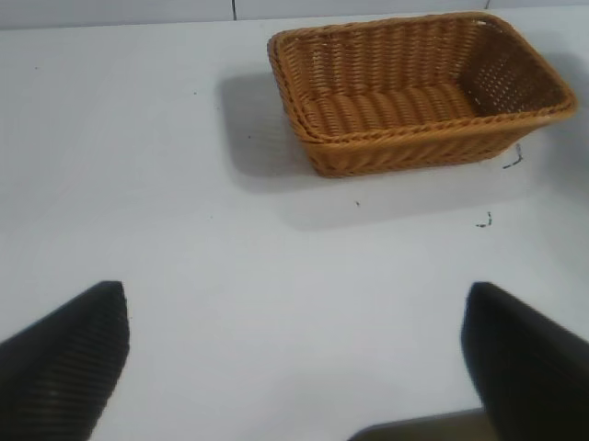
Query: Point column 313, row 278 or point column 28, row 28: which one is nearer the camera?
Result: The nearer one is point column 313, row 278.
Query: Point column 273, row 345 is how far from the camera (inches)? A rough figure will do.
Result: The depth is 14 inches.
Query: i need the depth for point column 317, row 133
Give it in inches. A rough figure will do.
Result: Its depth is about 15 inches.
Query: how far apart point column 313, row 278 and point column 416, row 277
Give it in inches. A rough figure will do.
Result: The distance is about 3 inches.
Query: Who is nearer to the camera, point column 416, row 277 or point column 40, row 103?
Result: Point column 416, row 277 is closer to the camera.
